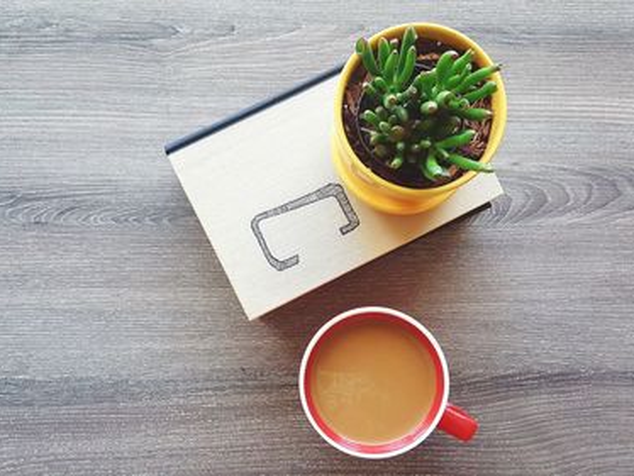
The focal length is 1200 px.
Of the white book cover and the succulent plant, the lower depth value goes to the succulent plant.
Of the pot rim and the spot at pixel 104,256, the more remote from the camera is the spot at pixel 104,256.
Between the yellow flower pot and the spot at pixel 524,243, the object deeper in the scene is the spot at pixel 524,243.
Looking through the camera, the red mug is about 75.2 cm away.
The spot at pixel 175,44 appears at a camera distance of 82.0 cm.
The depth of the spot at pixel 70,61 is 81.7 cm.
The distance separating the succulent plant at 422,105 and the yellow flower pot at 377,183 is roughly 5.9 cm.
